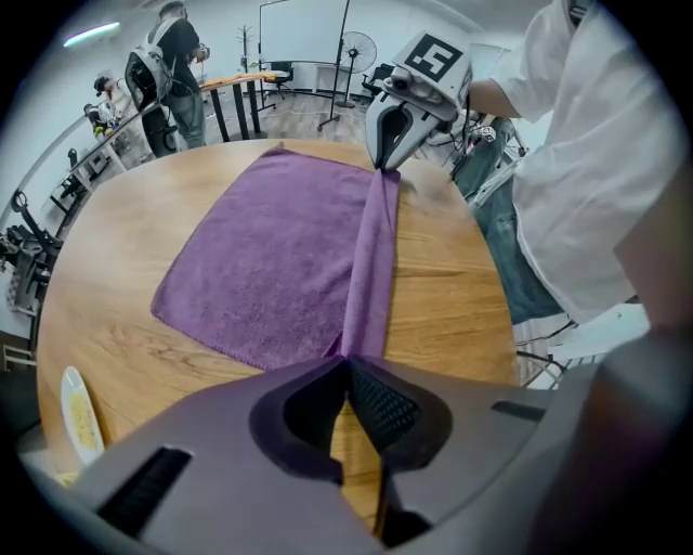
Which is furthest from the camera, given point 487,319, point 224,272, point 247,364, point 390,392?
point 487,319

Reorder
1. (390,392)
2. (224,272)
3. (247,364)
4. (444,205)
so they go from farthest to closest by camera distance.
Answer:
(444,205) > (224,272) > (247,364) > (390,392)

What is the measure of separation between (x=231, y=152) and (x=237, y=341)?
0.306 m

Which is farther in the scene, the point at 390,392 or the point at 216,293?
the point at 216,293

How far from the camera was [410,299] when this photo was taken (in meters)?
0.155

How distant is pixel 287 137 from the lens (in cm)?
151.3

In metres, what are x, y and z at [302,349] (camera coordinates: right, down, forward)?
(-0.033, 0.057, 0.119)

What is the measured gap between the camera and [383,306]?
147 millimetres

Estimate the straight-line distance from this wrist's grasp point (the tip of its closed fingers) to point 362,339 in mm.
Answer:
29

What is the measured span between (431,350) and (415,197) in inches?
8.35

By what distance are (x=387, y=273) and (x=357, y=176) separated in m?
0.157

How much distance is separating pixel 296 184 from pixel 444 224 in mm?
215

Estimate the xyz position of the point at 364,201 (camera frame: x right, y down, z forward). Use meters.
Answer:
(0.025, -0.096, 0.195)

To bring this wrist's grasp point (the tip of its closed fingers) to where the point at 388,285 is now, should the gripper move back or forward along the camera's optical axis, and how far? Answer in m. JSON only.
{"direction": "forward", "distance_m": 0.044}

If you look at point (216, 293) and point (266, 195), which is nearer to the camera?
point (216, 293)

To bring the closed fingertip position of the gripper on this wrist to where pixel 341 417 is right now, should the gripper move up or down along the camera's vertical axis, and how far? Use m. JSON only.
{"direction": "down", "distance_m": 0.057}

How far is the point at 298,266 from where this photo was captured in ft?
0.479

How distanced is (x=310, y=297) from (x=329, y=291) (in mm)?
18

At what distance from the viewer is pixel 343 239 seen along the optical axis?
166 millimetres

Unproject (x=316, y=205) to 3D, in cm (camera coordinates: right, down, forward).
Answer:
(-3.3, -8.3, 17.9)

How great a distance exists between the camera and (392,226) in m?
0.186

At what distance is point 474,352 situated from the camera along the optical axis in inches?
5.66

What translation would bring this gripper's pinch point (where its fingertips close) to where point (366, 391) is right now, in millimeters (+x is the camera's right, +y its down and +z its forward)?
(4, 13, -28)

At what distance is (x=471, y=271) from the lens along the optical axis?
188 mm

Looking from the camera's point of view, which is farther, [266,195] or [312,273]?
[266,195]

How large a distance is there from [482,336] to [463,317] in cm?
3.8

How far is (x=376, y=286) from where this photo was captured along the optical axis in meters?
0.153
